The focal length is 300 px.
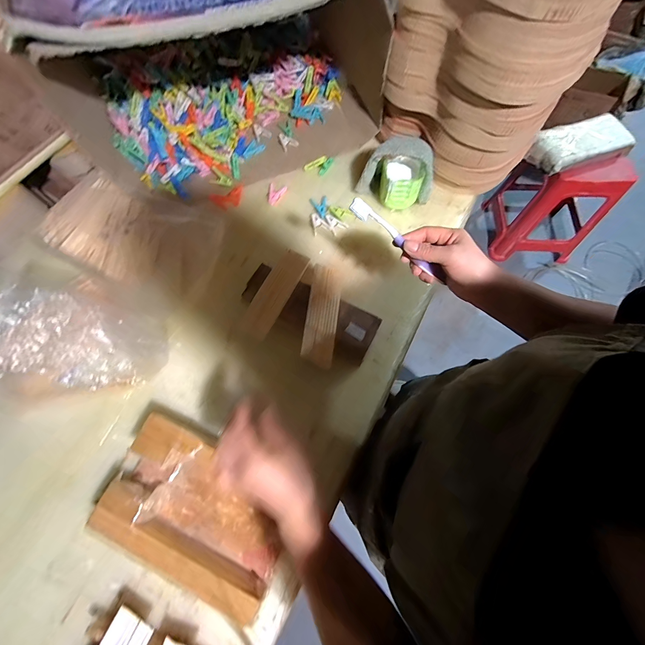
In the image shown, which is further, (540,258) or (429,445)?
(540,258)

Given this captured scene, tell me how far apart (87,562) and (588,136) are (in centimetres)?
178.1

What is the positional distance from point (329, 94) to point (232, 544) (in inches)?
40.00

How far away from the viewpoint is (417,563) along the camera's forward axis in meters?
0.216

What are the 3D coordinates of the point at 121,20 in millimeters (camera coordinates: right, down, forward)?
(-292, -439, 441)

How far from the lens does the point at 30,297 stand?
458 millimetres

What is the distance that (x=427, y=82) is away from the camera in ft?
1.835

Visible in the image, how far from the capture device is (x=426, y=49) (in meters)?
0.519

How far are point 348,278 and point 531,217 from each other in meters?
1.128

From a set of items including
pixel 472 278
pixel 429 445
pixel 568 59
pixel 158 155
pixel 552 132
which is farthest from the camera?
pixel 552 132

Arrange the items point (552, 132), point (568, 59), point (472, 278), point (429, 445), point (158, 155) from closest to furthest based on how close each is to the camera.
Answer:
point (429, 445), point (472, 278), point (568, 59), point (158, 155), point (552, 132)

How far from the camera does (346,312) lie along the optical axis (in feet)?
1.738

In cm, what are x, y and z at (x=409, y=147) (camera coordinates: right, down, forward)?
(17.1, -34.1, 59.3)

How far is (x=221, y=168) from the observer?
0.735 metres

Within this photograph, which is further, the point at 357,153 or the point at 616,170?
the point at 616,170

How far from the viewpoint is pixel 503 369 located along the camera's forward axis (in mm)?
259

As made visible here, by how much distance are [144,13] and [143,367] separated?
0.548 metres

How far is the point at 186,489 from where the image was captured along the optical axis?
486 mm

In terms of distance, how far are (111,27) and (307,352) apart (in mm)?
549

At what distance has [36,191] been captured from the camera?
3.003ft

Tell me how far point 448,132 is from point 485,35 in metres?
0.152

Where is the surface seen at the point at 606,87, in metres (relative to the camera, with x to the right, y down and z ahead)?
(1.343, -1.109, 1.434)

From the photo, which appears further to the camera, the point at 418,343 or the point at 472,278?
the point at 418,343
